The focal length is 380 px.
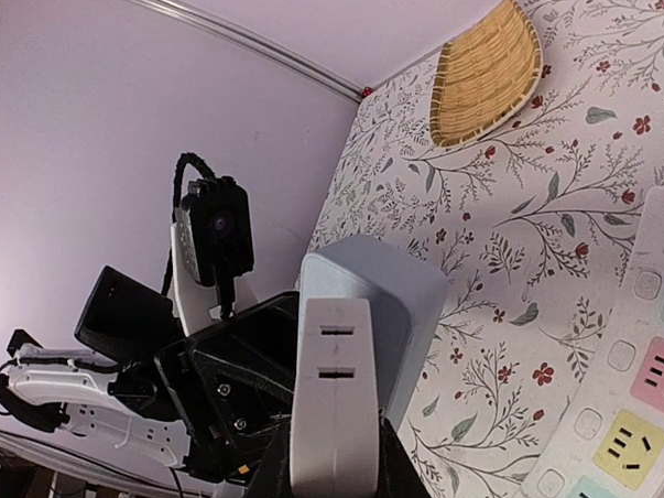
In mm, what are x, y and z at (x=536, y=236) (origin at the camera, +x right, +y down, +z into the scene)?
(168, -10, 278)

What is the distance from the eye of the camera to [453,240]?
37.3 centimetres

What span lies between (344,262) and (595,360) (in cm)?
16.9

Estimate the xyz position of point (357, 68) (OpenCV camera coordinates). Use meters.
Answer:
(0.055, -0.389, 0.748)

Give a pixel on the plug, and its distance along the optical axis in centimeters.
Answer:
(337,412), 7.4 centimeters

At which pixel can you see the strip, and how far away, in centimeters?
(608,433), 14.6 centimeters

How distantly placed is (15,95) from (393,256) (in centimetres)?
85.0

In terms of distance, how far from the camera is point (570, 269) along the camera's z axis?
0.238 m

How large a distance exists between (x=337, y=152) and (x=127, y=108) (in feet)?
1.546

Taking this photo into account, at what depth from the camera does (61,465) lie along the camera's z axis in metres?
0.566

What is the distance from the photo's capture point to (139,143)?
66.0 centimetres

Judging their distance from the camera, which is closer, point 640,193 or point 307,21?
point 640,193

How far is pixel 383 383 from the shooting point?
11.5 centimetres

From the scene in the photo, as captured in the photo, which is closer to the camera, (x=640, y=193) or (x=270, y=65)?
(x=640, y=193)

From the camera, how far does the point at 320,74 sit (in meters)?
0.790

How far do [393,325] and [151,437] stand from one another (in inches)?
20.14

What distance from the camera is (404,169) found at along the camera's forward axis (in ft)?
1.687

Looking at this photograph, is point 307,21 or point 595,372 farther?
point 307,21

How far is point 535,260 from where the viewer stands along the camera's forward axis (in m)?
0.270
